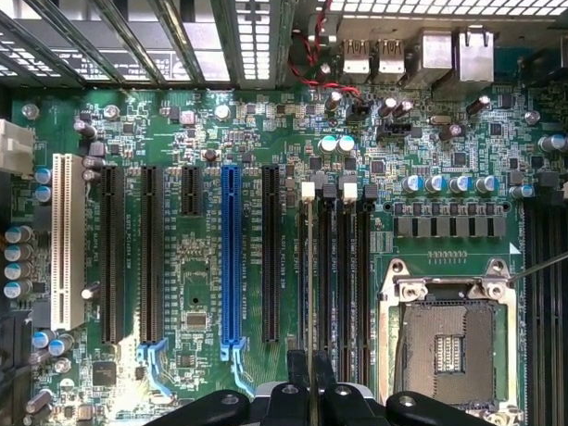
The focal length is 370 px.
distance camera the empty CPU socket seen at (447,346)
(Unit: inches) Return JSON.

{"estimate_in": 7.7}

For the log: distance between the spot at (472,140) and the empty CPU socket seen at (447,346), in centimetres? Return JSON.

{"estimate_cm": 11.4}

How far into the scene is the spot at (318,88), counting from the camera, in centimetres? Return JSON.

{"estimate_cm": 19.9}

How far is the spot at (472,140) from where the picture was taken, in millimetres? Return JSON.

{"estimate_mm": 202}

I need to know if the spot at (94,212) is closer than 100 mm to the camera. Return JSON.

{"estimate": false}

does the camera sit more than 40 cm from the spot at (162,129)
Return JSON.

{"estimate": false}

